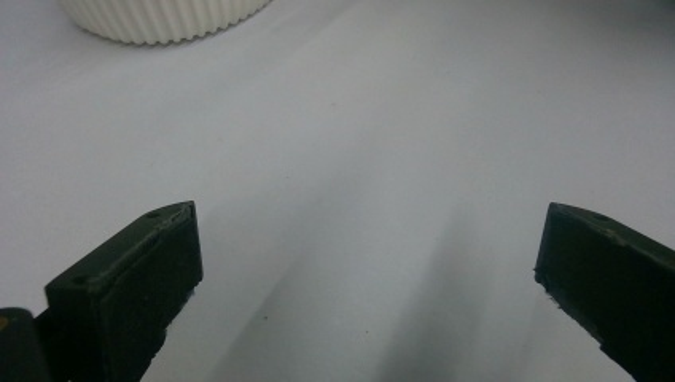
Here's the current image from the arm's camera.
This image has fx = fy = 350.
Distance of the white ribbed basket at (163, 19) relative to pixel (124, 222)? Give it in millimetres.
~115 millimeters
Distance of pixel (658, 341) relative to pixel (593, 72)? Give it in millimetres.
~204 millimeters
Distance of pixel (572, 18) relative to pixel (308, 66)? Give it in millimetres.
~197 millimeters
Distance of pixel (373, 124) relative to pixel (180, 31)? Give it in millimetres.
~122 millimeters
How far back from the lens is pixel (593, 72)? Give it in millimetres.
~211 millimeters
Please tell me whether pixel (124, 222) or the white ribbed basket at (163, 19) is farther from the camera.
the white ribbed basket at (163, 19)
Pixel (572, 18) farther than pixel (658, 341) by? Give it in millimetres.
~183 millimeters
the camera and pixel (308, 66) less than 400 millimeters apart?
yes
